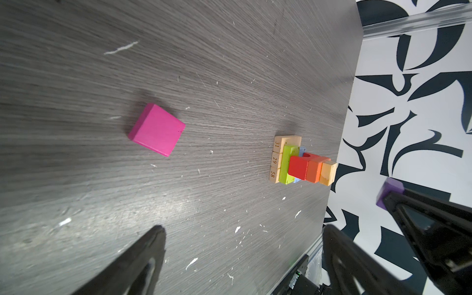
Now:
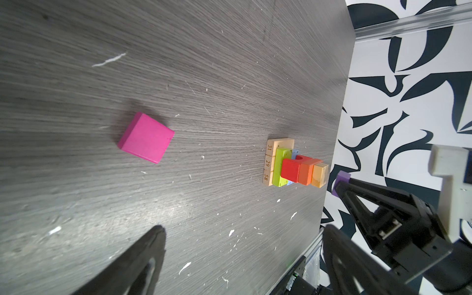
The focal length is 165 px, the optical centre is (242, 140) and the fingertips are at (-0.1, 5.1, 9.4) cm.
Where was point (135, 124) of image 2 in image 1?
[147, 115]
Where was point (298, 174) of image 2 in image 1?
[306, 172]
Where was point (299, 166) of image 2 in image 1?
[307, 163]
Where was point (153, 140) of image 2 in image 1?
[164, 133]
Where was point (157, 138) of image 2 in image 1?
[168, 131]
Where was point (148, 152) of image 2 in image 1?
[158, 145]
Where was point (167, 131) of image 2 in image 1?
[177, 123]
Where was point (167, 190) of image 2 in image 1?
[176, 184]
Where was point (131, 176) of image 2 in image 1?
[141, 168]
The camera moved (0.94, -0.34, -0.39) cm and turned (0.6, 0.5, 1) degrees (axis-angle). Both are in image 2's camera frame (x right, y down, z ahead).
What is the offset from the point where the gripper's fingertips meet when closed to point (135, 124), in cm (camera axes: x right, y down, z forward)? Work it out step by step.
In image 1: (147, 115)
Lens distortion: small
Without the rotation = (147, 115) rotated by (-0.6, -0.5, -1) degrees = (145, 118)
Shift in x = 145 - 135 = 10 px
Pixels from centre = 145 - 242 = -97 px
Depth = (focal length × move right - pixels from centre × move ahead) / shift = (165 × 0.94 - (-97) × (-0.39)) / 10 = (155.1 - 37.83) / 10 = 117.27 / 10 = 11.7 cm
Right of the camera = (x - centre x) × depth / focal length = (135 - 242) × 11.7 / 165 = -7.6 cm
Down from the camera = (y - centre y) × depth / focal length = (124 - 140) × 11.7 / 165 = -1.1 cm
Offset = (right, down, depth) - fingertips = (-7.6, -1.1, 11.7) - (-0.1, 5.1, 9.4) = (-7.5, -6.2, 2.3) cm
Between the fingers? no
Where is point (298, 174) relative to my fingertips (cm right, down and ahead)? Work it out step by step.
In image 1: (306, 172)
Lens distortion: small
Without the rotation = (306, 172) rotated by (-0.6, -0.5, -1) degrees = (305, 173)
Shift in x = 305 - 298 = 7 px, too small to triangulate
Depth ≈ 25.2 cm
Right of the camera ≈ 8.6 cm
Down from the camera ≈ 4.8 cm
Offset = (right, down, depth) - fingertips = (8.6, 4.8, 25.2) - (-0.1, 5.1, 9.4) = (8.7, -0.3, 15.8) cm
Between the fingers? no
